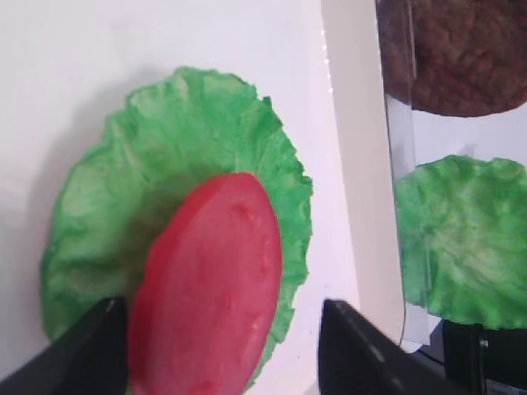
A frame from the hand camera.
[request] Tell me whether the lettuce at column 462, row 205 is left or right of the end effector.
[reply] Right
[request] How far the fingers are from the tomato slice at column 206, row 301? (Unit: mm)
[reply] Roughly 18 mm
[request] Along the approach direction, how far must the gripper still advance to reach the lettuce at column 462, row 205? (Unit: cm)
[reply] Roughly 16.2 cm
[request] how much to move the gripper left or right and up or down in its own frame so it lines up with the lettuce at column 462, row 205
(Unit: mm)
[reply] 146 mm to the right, 32 mm down
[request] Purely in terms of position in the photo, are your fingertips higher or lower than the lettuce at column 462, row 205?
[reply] Lower
